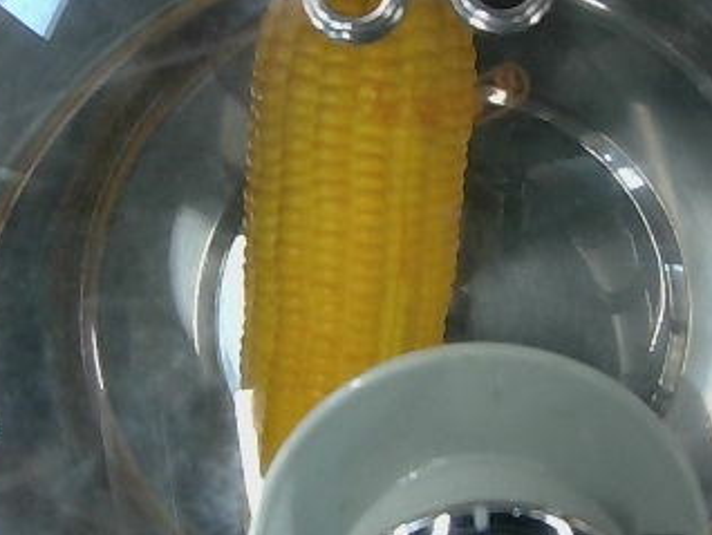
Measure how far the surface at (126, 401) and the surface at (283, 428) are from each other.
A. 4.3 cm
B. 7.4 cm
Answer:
A.
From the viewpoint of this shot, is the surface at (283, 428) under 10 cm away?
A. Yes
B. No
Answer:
B.
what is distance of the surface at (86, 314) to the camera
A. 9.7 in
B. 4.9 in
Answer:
A.
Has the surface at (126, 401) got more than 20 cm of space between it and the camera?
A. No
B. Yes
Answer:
B.
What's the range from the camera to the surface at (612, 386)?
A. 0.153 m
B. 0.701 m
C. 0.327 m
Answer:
A.
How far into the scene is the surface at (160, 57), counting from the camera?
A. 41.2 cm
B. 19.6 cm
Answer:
B.
